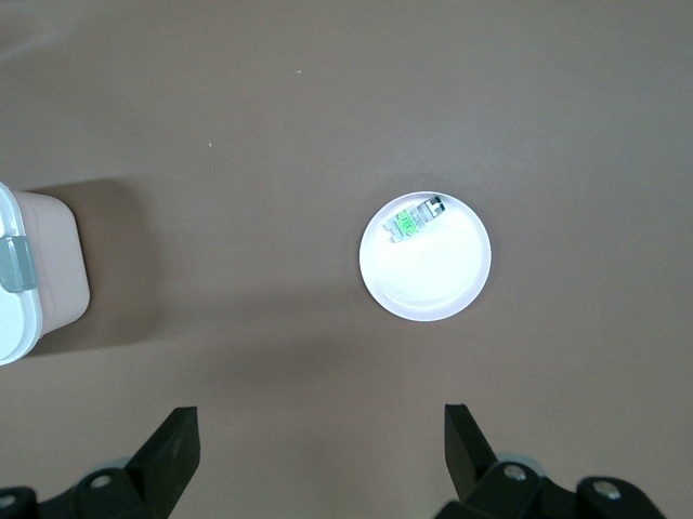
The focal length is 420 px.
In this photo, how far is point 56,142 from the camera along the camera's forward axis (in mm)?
626

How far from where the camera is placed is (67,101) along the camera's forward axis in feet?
2.030

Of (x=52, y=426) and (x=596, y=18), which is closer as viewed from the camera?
(x=596, y=18)

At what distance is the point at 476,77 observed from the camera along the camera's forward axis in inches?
22.66

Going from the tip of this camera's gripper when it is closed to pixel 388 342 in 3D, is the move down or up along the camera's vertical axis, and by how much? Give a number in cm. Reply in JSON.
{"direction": "down", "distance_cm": 6.1}

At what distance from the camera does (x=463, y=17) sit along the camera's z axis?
1.865ft

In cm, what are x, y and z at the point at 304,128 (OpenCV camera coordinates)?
(-6.3, -19.1, 59.9)

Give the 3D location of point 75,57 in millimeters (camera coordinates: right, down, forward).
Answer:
(-403, -300, 611)

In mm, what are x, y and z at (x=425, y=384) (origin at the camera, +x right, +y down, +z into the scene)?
(114, 184, 626)

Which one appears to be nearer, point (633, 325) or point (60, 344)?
point (633, 325)

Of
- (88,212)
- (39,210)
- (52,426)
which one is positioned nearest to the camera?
(39,210)

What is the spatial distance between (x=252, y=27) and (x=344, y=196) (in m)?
0.272

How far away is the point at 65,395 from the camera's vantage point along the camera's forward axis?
66.8 centimetres

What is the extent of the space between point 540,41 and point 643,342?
44.8 centimetres

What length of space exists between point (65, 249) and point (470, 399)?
0.630 metres

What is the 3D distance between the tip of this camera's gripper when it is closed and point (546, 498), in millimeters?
87

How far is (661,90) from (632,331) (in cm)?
33.5

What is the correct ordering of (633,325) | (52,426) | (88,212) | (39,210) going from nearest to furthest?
(39,210), (633,325), (88,212), (52,426)

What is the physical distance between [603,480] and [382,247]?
516 millimetres

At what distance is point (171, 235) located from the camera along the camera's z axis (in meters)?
0.629

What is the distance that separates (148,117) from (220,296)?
11.24 inches

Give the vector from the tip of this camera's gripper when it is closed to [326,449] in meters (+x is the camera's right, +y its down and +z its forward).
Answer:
(-0.024, 0.232, 0.483)

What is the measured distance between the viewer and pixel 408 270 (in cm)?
61.1

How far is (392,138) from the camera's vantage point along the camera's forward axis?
59.2cm

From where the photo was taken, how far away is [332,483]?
2.138ft

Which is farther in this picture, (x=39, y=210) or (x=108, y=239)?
(x=108, y=239)

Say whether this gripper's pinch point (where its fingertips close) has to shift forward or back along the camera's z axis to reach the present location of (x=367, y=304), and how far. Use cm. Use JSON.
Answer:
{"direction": "forward", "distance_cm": 45.6}
